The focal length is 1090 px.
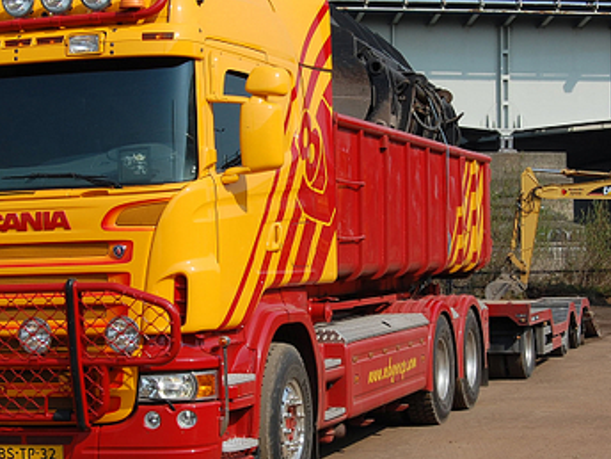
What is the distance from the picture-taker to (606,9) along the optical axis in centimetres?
3537

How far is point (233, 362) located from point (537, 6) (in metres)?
30.0

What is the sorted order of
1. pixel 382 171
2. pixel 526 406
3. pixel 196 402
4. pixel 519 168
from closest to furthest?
pixel 196 402 → pixel 382 171 → pixel 526 406 → pixel 519 168

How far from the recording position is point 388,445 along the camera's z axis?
1048cm

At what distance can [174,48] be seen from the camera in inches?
281

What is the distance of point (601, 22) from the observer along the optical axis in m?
35.5

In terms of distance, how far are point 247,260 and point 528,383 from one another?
28.1 feet

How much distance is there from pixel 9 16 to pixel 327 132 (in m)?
2.90

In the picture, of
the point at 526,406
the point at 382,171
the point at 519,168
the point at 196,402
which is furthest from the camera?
the point at 519,168

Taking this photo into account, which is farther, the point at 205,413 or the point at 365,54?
the point at 365,54

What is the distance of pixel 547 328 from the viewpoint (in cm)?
1683

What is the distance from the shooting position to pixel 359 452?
10128 mm

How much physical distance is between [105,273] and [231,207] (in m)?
1.00

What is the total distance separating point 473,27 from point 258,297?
95.5ft

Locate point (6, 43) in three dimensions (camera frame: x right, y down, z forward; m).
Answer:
(-2.01, -1.25, 7.36)

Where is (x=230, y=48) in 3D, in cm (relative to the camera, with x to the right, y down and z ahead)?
(-53, -127, 768)

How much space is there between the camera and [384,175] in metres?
10.7

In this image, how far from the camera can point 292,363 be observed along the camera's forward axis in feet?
26.3

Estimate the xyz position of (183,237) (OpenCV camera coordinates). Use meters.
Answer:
(-0.77, 0.05, 6.87)

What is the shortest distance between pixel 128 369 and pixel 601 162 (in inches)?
1722

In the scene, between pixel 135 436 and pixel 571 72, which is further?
pixel 571 72

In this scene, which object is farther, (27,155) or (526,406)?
(526,406)

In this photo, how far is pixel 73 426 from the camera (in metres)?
6.99
